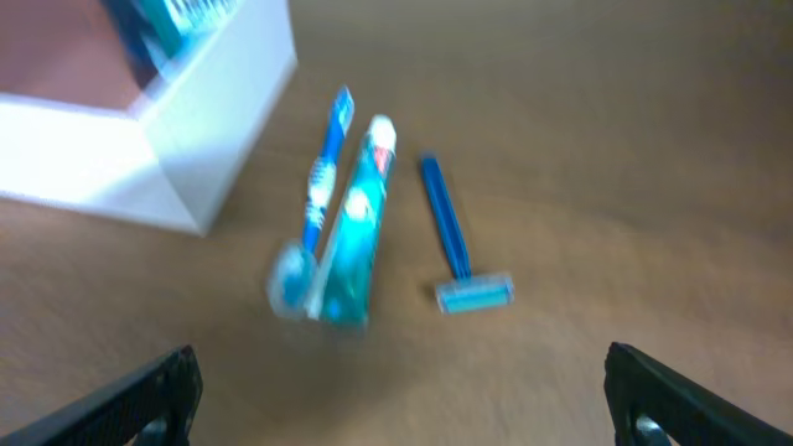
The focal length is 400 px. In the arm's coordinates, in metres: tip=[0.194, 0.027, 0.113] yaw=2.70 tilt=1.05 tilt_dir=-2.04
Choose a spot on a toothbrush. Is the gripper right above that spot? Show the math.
Toothbrush: at (290, 278)
Spot straight below the gripper: (380, 439)
Gap right in the image ≈ -0.052 m
Gap up in the image ≈ 0.074 m
Image right, in the arm's axes = (cos(yaw), sin(yaw)) = (cos(2.70), sin(2.70)) = (-0.904, 0.427)
Image up, in the arm's axes = (-sin(yaw), cos(yaw)) = (-0.427, -0.904)
Move = gap right × image right + gap up × image up = -0.052 × (-0.904, 0.427) + 0.074 × (-0.427, -0.904) = (0.015, -0.089) m
Target = tip + move = (0.194, 0.027) + (0.015, -0.089) = (0.209, -0.062) m
Length of the move = √(0.015² + (-0.089)²) = 0.090 m
Lined up (within 0.02 m)? 0.090 ≥ 0.02, so no
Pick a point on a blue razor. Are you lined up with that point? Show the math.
Blue razor: at (486, 291)
Spot straight below the gripper: (380, 439)
Gap right in the image ≈ 0.057 m
Gap up in the image ≈ 0.072 m
Image right, in the arm's axes = (cos(yaw), sin(yaw)) = (cos(2.70), sin(2.70)) = (-0.904, 0.427)
Image up, in the arm's axes = (-sin(yaw), cos(yaw)) = (-0.427, -0.904)
Move = gap right × image right + gap up × image up = 0.057 × (-0.904, 0.427) + 0.072 × (-0.427, -0.904) = (-0.082, -0.041) m
Target = tip + move = (0.194, 0.027) + (-0.082, -0.041) = (0.112, -0.014) m
Length of the move = √((-0.082)² + (-0.041)²) = 0.092 m
Lined up (within 0.02 m)? 0.092 ≥ 0.02, so no
